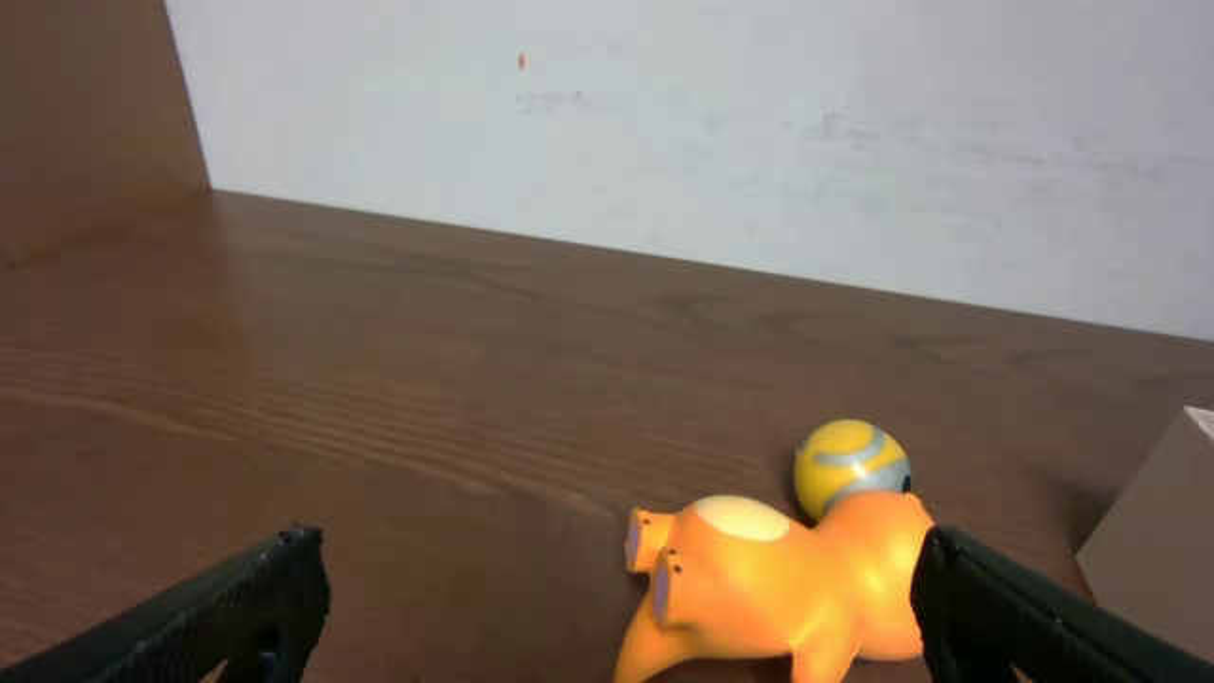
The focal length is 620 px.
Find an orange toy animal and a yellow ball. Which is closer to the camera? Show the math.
Orange toy animal: pixel (769, 589), depth ≈ 22.0 cm
Yellow ball: pixel (854, 461), depth ≈ 29.9 cm
Comparison: 22.0 < 29.9
Closer to the camera: orange toy animal
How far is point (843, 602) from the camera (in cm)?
23.0
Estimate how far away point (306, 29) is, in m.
0.550
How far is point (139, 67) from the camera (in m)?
0.549
